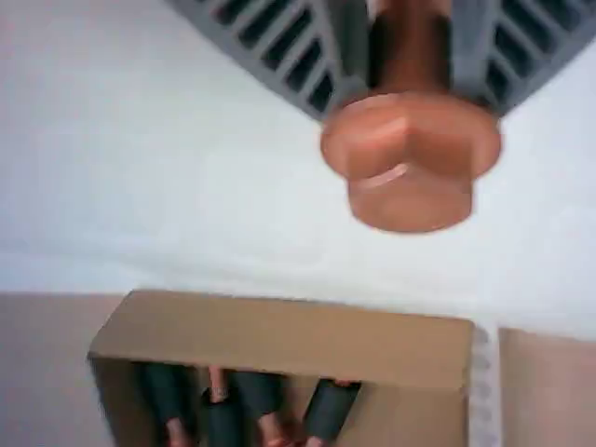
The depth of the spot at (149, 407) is 249 mm.
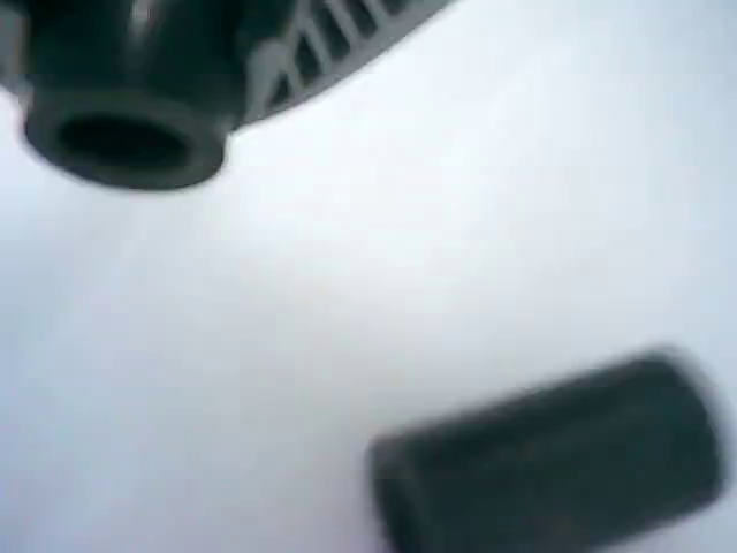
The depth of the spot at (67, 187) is 150 mm.
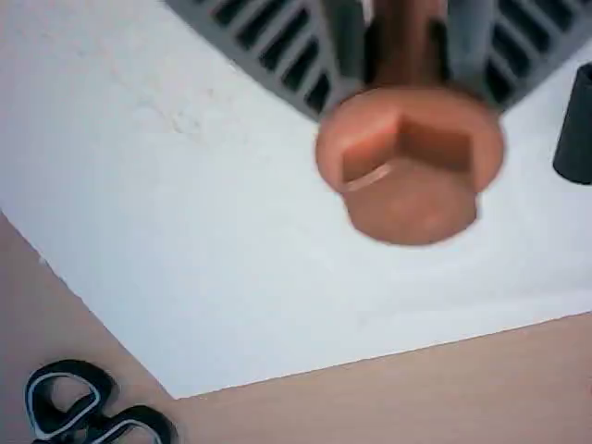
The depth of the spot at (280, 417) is 246 mm.
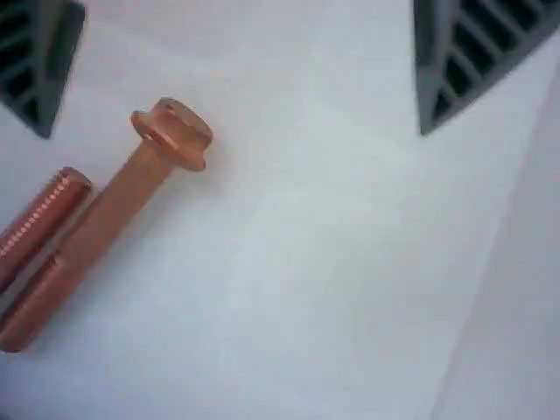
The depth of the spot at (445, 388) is 196 mm.
